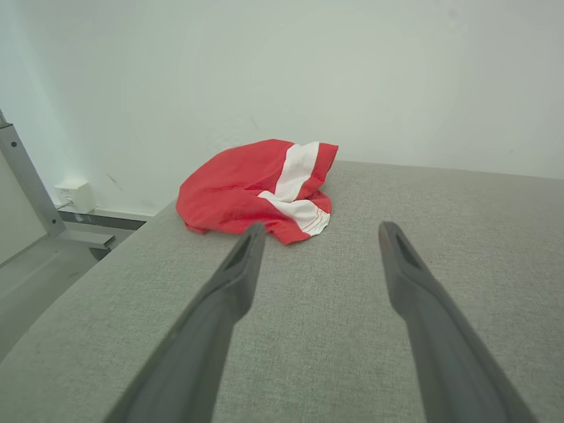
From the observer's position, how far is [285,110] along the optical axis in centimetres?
65.5

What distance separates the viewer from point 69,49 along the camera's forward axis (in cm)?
73.5

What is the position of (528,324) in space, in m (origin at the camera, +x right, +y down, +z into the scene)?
(0.191, 0.088, 0.192)

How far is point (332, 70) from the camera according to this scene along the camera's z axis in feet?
1.936

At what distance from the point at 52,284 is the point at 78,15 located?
0.683 metres

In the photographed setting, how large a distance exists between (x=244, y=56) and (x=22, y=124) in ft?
2.146

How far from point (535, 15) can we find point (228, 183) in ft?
2.009

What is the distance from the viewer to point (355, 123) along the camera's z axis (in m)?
0.622

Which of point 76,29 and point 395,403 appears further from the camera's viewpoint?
point 76,29

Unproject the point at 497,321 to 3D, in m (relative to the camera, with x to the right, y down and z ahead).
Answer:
(0.168, 0.086, 0.198)

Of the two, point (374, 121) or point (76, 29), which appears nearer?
point (374, 121)

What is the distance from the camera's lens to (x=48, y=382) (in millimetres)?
214

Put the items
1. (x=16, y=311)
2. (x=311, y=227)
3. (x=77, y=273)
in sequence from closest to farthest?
(x=311, y=227) → (x=16, y=311) → (x=77, y=273)

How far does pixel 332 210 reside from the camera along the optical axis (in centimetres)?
34.3

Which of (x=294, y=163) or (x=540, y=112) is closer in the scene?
(x=294, y=163)

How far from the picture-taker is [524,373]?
16.5cm

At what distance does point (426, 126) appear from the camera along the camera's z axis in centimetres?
58.2

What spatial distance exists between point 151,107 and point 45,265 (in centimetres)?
59.2

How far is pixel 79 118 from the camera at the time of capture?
0.818m

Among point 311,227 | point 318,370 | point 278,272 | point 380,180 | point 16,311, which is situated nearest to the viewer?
point 318,370

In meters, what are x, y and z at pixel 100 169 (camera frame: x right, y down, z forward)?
(-0.517, -0.120, 0.878)

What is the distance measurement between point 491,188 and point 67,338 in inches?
19.84

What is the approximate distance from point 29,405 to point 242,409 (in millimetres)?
153
